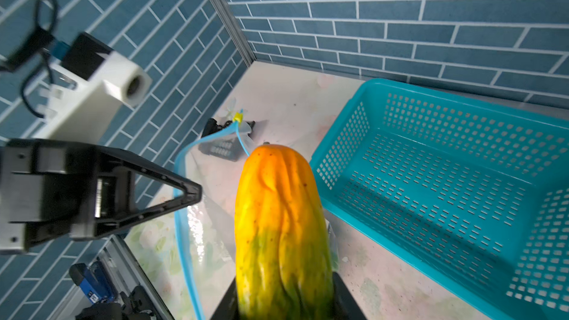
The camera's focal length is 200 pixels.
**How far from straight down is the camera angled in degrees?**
35

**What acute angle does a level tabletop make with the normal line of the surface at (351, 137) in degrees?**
13

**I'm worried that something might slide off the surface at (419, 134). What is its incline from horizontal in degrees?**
79

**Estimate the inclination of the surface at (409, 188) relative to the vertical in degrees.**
89

